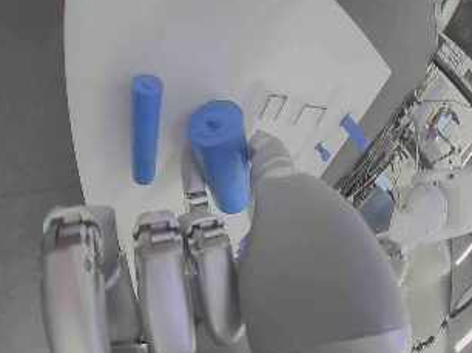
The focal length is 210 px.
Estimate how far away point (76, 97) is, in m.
0.07
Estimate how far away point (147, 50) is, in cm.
7.9
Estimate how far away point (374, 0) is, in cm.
14.8
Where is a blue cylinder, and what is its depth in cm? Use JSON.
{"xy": [145, 88], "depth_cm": 8.0}
